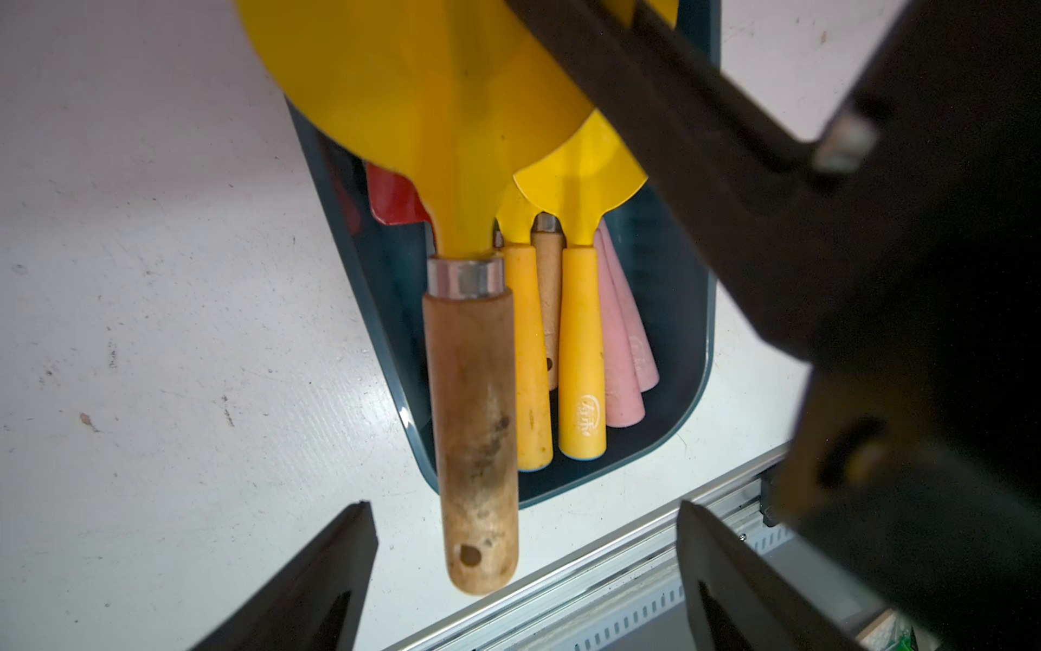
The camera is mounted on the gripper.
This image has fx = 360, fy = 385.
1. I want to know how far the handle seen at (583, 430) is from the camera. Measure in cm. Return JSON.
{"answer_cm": 18.0}
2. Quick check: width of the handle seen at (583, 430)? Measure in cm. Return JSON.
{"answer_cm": 2.1}
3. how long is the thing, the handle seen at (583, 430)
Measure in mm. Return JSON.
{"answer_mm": 98}
